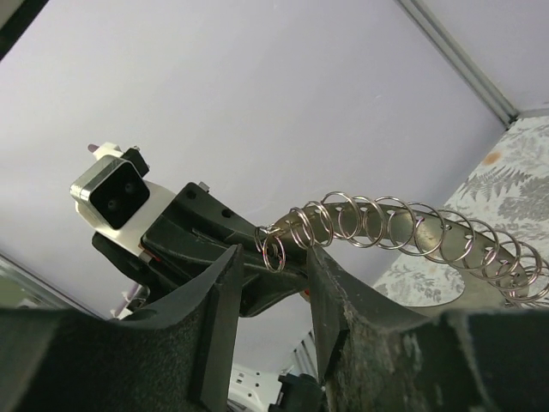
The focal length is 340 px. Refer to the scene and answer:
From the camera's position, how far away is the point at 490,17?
0.645m

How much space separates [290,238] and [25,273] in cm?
79.3

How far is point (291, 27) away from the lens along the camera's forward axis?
2.405 feet

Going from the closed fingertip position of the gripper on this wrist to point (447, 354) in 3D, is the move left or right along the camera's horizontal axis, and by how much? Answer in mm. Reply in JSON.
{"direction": "right", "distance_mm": 19}

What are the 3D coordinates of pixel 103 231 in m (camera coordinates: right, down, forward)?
(-0.131, 0.016, 0.251)

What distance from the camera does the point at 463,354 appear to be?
0.033 metres

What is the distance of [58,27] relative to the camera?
671mm

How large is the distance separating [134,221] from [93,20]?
25.09 inches

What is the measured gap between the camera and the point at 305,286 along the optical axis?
0.672 ft

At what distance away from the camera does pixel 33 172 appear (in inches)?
28.05

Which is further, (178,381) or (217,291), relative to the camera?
(217,291)

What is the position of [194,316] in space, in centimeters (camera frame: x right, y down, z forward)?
(-1.8, 2.4, 7.4)

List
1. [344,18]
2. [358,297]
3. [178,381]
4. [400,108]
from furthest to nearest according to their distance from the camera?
[400,108] → [344,18] → [358,297] → [178,381]

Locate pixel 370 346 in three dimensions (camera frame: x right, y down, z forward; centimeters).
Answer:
(1.5, 2.2, 5.4)

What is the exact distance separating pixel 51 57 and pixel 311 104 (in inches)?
21.74

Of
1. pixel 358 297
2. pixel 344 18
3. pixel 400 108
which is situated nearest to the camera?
pixel 358 297

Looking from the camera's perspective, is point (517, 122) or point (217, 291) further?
point (517, 122)

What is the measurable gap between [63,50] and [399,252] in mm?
869

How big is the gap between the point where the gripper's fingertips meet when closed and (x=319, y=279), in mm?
38

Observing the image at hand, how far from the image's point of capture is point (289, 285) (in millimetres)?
210

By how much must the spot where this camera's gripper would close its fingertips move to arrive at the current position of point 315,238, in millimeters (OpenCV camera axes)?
(20, -4, 20)

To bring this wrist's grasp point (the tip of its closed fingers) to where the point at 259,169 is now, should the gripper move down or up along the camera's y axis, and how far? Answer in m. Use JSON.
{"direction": "up", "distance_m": 0.112}

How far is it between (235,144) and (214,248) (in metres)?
0.559

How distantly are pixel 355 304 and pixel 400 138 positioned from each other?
805mm

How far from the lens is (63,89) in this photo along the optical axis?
27.25 inches

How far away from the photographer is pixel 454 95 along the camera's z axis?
81.0 centimetres
